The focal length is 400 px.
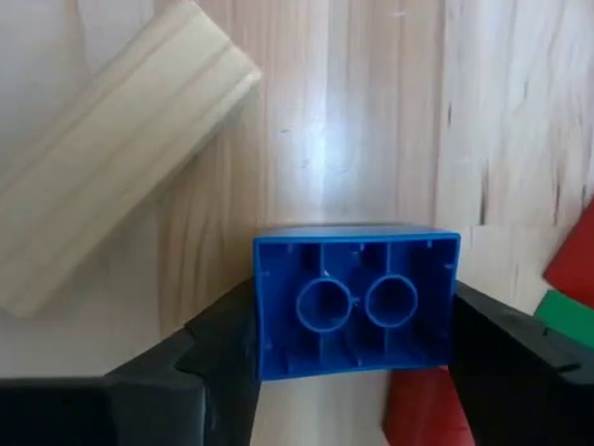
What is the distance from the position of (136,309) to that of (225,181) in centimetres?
4.1

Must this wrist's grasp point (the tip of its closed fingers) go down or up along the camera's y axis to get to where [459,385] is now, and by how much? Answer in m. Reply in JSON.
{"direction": "down", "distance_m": 0.018}

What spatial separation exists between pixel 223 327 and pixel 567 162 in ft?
0.379

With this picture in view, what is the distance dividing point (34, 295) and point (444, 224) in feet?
0.347

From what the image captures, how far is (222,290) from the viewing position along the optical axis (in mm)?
109

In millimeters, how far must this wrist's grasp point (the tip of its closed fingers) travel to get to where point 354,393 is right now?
33

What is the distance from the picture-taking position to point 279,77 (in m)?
0.105

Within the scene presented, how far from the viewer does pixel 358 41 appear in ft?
0.353

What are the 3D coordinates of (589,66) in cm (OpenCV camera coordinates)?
(9.1, -4.9, 11.9)

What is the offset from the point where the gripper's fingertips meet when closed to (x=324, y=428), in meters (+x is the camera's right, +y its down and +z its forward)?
(-0.007, 0.042, 0.010)

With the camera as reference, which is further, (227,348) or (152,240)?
(152,240)

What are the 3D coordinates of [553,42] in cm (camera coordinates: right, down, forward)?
(7.7, -5.4, 11.7)

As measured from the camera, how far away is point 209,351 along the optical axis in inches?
2.65

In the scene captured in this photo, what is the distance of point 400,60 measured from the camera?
0.361 ft

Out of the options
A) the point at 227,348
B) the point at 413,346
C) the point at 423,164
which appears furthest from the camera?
the point at 423,164

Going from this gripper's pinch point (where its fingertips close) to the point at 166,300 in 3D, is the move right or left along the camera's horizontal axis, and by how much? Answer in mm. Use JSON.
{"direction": "left", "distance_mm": 50}

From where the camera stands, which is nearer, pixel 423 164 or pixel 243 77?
pixel 243 77

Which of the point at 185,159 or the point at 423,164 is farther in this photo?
the point at 423,164

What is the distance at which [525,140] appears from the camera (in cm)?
11.9

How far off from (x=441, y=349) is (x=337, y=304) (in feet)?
0.092

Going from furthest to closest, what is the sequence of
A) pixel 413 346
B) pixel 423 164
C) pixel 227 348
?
pixel 423 164 > pixel 413 346 > pixel 227 348

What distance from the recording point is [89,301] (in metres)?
0.104

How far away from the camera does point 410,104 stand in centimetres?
11.2

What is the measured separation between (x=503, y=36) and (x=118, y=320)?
133mm

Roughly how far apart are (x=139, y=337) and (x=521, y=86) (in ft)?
0.427

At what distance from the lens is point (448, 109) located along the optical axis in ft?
0.373

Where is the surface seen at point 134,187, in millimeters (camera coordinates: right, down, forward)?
(-35, -8, 89)
